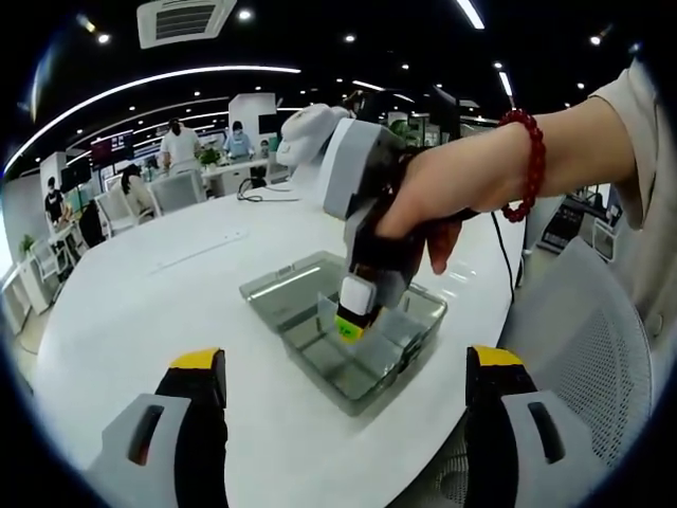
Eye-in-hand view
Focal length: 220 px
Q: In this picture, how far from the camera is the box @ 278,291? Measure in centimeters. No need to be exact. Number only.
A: 29
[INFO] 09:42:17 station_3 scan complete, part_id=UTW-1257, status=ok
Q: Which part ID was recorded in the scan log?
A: The recorded part ID was UTW-1257.
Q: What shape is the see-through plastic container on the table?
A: The container is rectangular.
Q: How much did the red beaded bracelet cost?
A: I can't tell what the bracelet cost from a photo.
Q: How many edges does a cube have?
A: A cube has twelve edges.
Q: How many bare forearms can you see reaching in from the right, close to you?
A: There is one forearm reaching in from the right.
